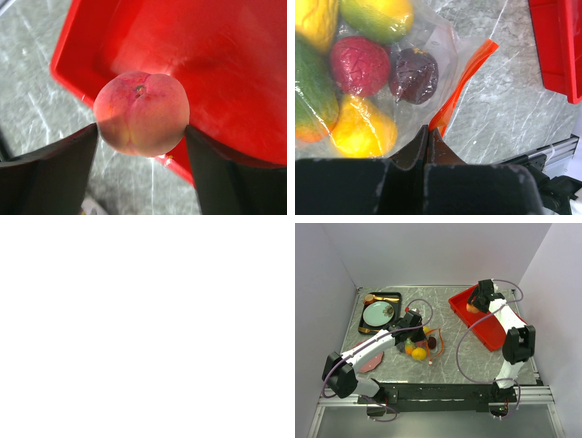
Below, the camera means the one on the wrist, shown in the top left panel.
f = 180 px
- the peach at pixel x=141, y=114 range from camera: 12.4 cm
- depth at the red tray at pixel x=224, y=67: 24.9 cm
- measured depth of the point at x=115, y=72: 30.5 cm
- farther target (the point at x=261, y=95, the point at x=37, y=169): The point at x=261, y=95
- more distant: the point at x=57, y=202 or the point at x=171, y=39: The point at x=171, y=39
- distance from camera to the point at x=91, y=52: 29.1 cm
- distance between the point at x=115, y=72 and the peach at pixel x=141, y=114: 19.8 cm
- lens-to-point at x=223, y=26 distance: 23.8 cm
